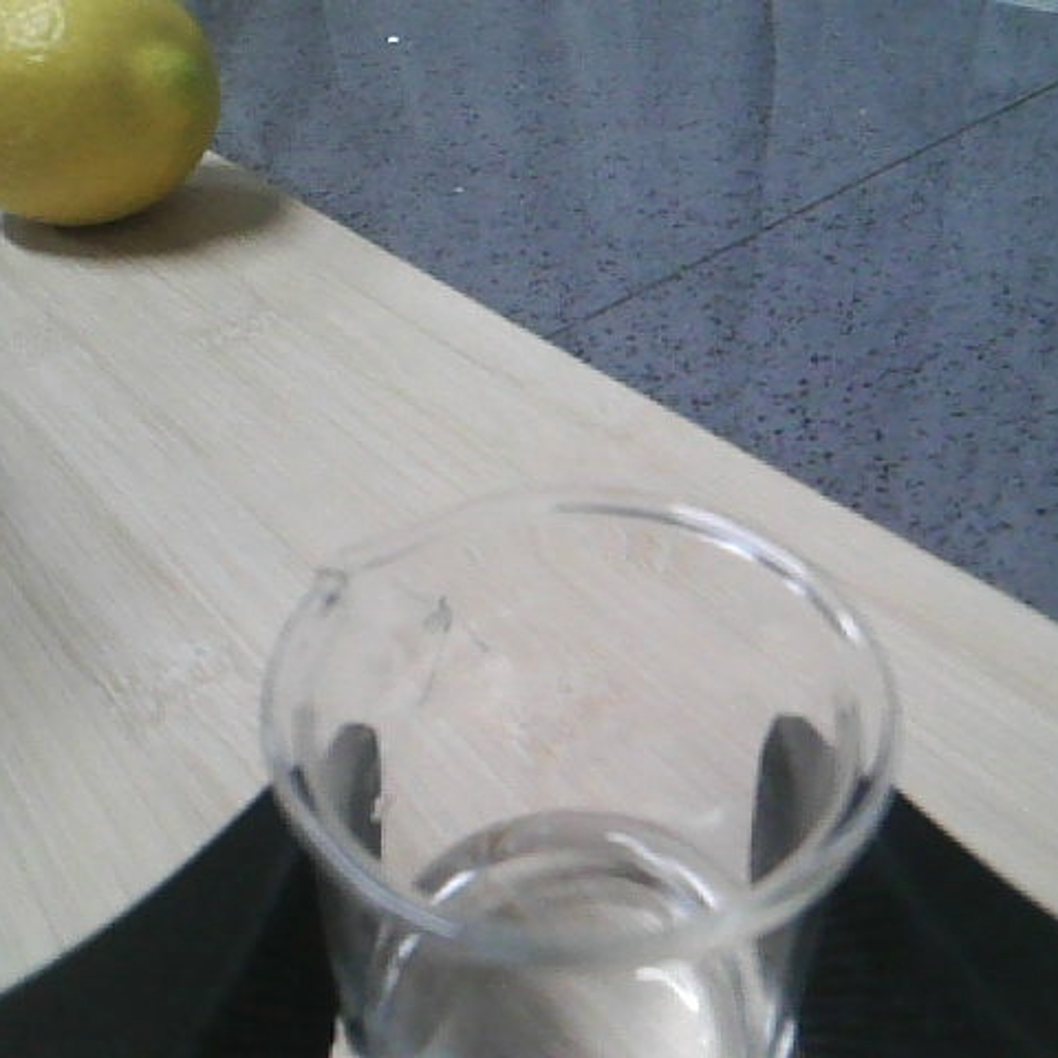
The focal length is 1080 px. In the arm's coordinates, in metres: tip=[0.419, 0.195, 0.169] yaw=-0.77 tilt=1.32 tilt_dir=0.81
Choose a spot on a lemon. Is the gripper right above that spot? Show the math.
Lemon: at (71, 111)
Going straight down, the gripper lands at: (593, 868)
Error right in the picture ≈ -0.115 m
Error up in the picture ≈ 0.186 m
Picture right, in the arm's axes = (cos(yaw), sin(yaw)) = (cos(-0.77), sin(-0.77)) = (0.718, -0.696)
Picture up, in the arm's axes = (-sin(yaw), cos(yaw)) = (0.696, 0.718)
Move = error right * picture right + error up * picture up = -0.115 * (0.718, -0.696) + 0.186 * (0.696, 0.718) = (0.047, 0.214) m
New position = tip + move = (0.419, 0.195) + (0.047, 0.214) = (0.466, 0.409) m
Distance to move = sqrt(0.047^2 + 0.214^2) = 0.219 m
Lined up (within 0.02 m)? 0.219 >= 0.02, so no
